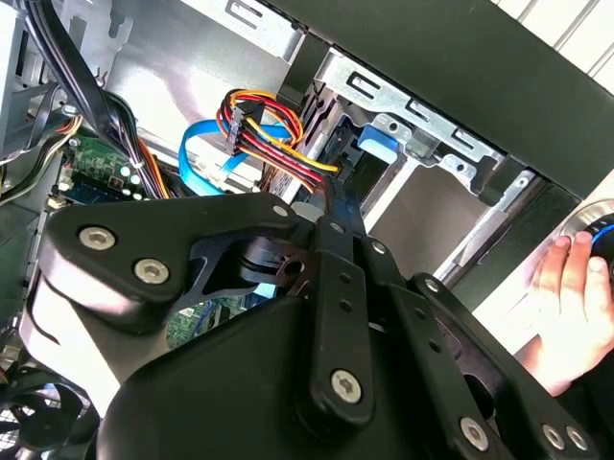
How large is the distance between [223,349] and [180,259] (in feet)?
0.070

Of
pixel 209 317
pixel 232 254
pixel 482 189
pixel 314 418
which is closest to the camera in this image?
pixel 314 418

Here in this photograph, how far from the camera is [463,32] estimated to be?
12.3cm

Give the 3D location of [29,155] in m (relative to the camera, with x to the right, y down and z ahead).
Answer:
(-0.224, -0.058, 0.305)

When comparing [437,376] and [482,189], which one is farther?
[482,189]

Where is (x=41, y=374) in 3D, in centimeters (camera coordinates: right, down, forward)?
(-24.1, 13.5, 34.3)

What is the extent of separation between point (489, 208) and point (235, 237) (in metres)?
0.119

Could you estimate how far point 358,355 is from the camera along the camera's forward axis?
0.247 feet

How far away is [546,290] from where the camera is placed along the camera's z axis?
14.76 inches

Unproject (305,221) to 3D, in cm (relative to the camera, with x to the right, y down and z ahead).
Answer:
(0.0, -0.2, 12.8)

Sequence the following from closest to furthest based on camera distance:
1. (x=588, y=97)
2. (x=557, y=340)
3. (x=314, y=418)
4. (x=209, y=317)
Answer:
1. (x=314, y=418)
2. (x=588, y=97)
3. (x=209, y=317)
4. (x=557, y=340)

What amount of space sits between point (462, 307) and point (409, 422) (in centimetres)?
5.2

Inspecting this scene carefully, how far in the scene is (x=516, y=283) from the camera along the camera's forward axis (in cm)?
40.0

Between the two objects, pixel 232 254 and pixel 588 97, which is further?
pixel 588 97

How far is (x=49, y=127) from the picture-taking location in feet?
0.819

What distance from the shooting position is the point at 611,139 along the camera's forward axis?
14.2 centimetres

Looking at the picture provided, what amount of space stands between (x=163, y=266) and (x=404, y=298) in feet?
0.199

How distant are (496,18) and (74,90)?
17.8cm

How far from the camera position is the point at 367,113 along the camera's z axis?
0.154 meters

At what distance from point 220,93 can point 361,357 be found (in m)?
0.267

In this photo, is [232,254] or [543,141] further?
[543,141]

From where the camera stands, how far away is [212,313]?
0.353 metres

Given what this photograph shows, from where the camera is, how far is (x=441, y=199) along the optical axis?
236mm
